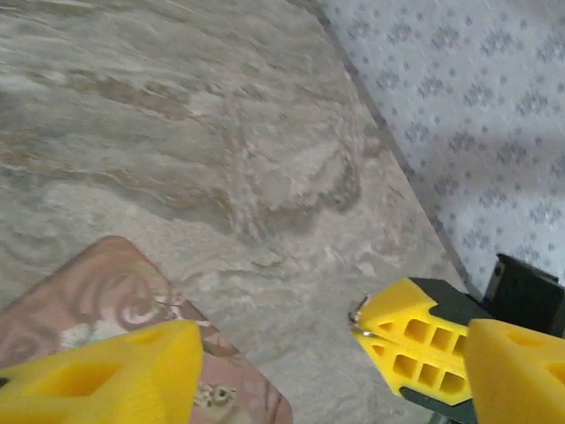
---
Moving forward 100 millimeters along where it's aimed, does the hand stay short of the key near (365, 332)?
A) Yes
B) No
B

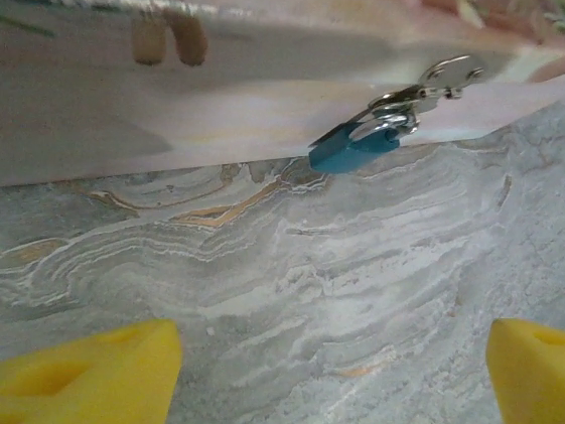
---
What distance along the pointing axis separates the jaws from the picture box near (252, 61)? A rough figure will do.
14 millimeters

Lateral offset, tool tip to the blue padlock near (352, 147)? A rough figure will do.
right: 7 millimeters

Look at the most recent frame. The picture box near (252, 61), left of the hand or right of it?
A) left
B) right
A

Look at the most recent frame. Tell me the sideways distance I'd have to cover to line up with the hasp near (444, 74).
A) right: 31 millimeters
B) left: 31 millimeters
A

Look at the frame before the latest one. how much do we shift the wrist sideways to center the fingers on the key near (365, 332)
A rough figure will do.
right: 16 millimeters

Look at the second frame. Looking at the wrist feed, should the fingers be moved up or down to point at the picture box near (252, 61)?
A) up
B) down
A

